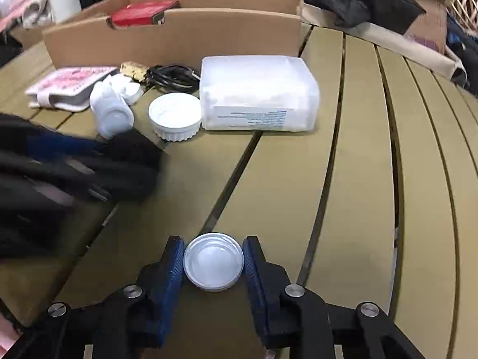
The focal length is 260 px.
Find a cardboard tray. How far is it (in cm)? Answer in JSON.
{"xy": [176, 29], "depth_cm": 20.8}
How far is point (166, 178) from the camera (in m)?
0.164
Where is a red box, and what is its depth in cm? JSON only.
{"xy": [143, 13], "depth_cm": 31.3}
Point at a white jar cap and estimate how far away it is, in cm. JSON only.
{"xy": [174, 116], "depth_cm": 17.8}
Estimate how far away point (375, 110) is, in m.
0.209
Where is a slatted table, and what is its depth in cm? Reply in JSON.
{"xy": [362, 166], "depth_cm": 16.5}
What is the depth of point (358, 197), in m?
0.148
